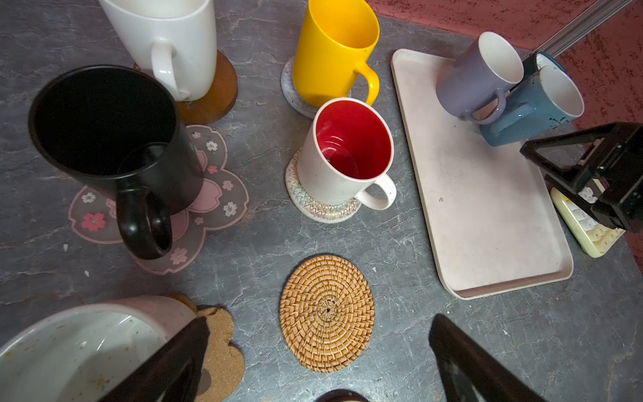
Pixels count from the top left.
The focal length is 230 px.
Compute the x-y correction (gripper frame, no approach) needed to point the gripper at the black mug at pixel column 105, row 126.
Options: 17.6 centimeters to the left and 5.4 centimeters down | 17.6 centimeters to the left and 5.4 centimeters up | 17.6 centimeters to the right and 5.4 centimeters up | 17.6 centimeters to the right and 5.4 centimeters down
17.6 centimeters to the left and 5.4 centimeters up

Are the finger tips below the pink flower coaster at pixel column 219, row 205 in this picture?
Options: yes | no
yes

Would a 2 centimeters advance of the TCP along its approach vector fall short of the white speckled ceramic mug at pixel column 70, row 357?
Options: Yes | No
Yes

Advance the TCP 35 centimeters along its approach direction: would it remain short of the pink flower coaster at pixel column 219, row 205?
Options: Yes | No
No

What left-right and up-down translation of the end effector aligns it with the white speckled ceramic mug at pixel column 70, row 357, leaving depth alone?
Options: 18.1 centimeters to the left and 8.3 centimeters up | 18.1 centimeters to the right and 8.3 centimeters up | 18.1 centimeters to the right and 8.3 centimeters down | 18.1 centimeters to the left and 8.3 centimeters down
18.1 centimeters to the left and 8.3 centimeters down

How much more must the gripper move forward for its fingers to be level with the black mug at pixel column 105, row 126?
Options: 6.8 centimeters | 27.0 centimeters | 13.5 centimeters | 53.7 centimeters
13.5 centimeters

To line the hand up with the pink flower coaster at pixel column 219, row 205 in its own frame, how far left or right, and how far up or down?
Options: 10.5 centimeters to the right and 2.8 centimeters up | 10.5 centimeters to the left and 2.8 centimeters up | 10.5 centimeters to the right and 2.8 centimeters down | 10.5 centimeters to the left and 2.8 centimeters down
10.5 centimeters to the left and 2.8 centimeters down

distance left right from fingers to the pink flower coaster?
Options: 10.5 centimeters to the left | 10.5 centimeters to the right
10.5 centimeters to the left

